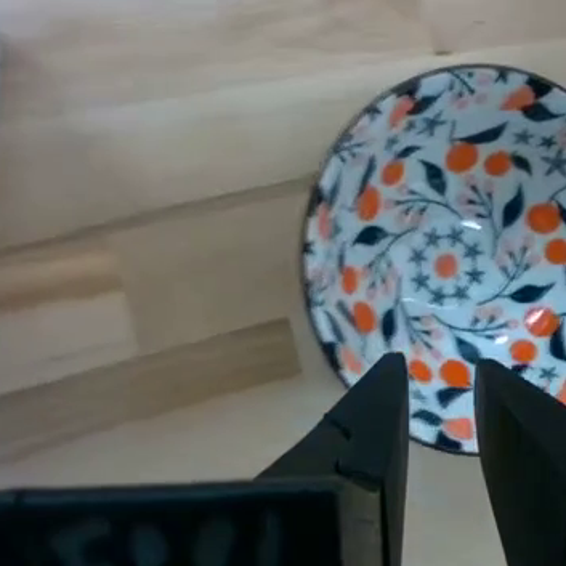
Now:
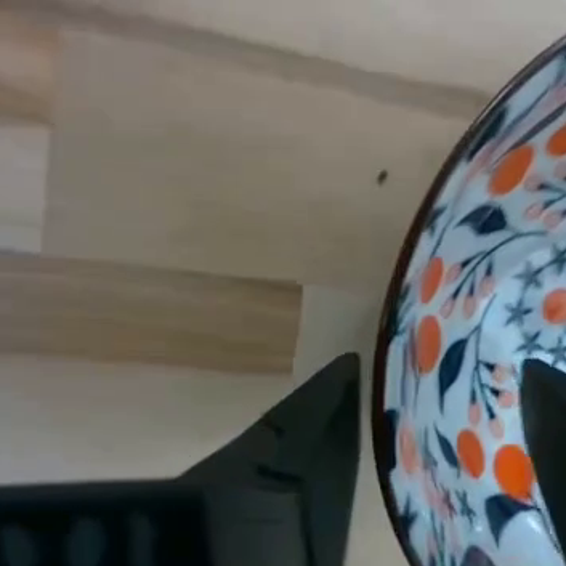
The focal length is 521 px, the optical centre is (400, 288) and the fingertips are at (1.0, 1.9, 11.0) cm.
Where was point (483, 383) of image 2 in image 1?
[416, 330]
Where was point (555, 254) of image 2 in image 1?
[428, 237]
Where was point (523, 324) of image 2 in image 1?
[428, 286]
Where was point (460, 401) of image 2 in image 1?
[403, 344]
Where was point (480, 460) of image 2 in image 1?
[428, 373]
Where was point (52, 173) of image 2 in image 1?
[131, 311]
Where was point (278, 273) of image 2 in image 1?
[271, 315]
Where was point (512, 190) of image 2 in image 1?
[377, 213]
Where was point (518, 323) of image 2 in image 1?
[424, 286]
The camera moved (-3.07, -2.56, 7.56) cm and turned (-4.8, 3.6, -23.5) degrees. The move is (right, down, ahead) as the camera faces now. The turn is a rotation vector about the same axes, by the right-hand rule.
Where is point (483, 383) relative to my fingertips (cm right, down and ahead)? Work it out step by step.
Same point in image 1: (416, 330)
Lens distortion: small
Corrected for the turn = (416, 330) rotated by (4.8, -3.6, 23.5) degrees = (375, 284)
Parallax in x = 375 - 483 = -108 px
Pixels from centre = 375 - 400 = -25 px
Depth = (focal length * move right - pixels from centre * move ahead) / parallax = (521 * (-3.07) - (-25) * 7.56) / (-108) = (-1599.47 - (-189)) / (-108) = -1410.47 / (-108) = 13.1 cm
Right of the camera = (x - centre x) * depth / focal length = (483 - 400) * 13.1 / 521 = 2.1 cm
Down from the camera = (y - centre y) * depth / focal length = (383 - 288) * 13.1 / 521 = 2.4 cm
Offset = (right, down, depth) - fingertips = (2.1, 2.4, 13.1) - (1.0, 1.9, 11.0) = (1.1, 0.5, 2.1) cm
Would the fingertips close on that exact spot? no
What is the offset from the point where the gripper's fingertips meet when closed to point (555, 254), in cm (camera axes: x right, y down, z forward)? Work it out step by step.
Same point in image 1: (428, 237)
Lens distortion: small
Corrected for the turn = (428, 237) rotated by (4.8, -3.6, 23.5) degrees = (423, 203)
Parallax in x = 423 - 555 = -132 px
Pixels from centre = 423 - 400 = 23 px
Depth = (focal length * move right - pixels from centre * move ahead) / parallax = (521 * (-3.07) - 23 * 7.56) / (-132) = (-1599.47 - 173.88) / (-132) = -1773.35 / (-132) = 13.4 cm
Right of the camera = (x - centre x) * depth / focal length = (555 - 400) * 13.4 / 521 = 4.0 cm
Down from the camera = (y - centre y) * depth / focal length = (254 - 288) * 13.4 / 521 = -0.9 cm
Offset = (right, down, depth) - fingertips = (4.0, -0.9, 13.4) - (1.0, 1.9, 11.0) = (3.0, -2.8, 2.4) cm
Would the fingertips close on that exact spot? no
